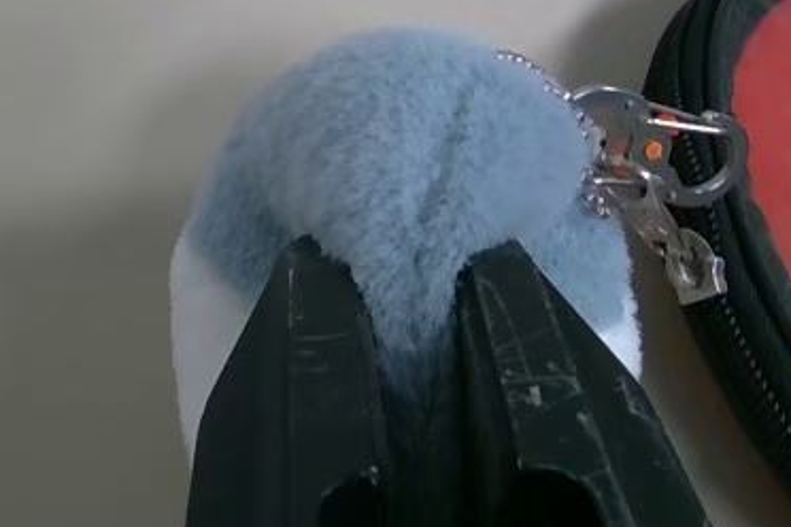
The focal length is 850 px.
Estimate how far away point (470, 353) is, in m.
0.071
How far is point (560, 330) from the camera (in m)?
0.072
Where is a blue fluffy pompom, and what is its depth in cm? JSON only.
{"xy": [400, 171], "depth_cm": 8.4}
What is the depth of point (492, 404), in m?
0.065
